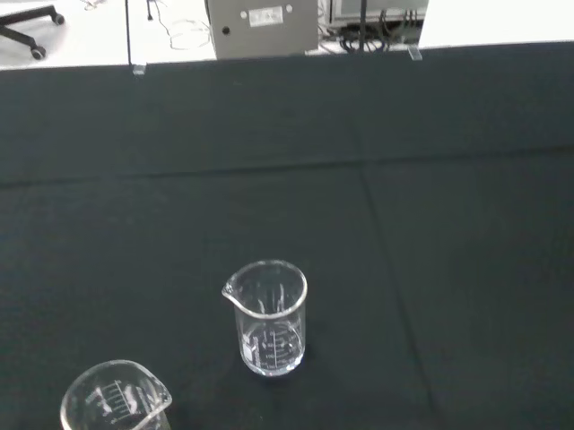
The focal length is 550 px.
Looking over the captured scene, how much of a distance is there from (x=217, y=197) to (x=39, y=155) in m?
0.273

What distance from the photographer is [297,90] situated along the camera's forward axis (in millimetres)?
908

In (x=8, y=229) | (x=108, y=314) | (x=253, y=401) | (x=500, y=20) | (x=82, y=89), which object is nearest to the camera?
(x=253, y=401)

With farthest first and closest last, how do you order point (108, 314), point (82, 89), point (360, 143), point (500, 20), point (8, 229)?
point (500, 20), point (82, 89), point (360, 143), point (8, 229), point (108, 314)

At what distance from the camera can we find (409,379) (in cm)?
51.7

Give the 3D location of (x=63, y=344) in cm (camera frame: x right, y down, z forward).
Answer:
(-22.4, 12.8, 54.6)

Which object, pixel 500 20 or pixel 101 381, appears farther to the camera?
pixel 500 20

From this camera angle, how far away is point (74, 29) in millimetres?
2724

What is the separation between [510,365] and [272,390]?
0.229m

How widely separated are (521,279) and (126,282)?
43.4cm

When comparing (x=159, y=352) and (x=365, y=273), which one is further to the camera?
(x=365, y=273)

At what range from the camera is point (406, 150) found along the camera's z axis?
78.2cm

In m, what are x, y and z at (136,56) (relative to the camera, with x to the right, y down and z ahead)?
(-0.690, -0.721, 2.493)

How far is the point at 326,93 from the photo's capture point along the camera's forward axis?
89.8 centimetres

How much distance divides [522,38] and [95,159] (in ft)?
4.639

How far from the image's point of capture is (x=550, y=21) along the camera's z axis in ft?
5.234

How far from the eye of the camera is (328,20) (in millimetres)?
2447

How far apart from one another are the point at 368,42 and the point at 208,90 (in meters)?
1.736

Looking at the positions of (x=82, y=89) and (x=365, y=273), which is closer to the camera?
(x=365, y=273)

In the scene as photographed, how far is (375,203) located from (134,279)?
0.308 metres

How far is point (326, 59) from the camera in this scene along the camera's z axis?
3.236 feet

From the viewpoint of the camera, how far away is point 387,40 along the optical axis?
246.3 cm

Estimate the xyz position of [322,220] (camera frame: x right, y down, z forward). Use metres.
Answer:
(0.041, 0.006, 0.677)
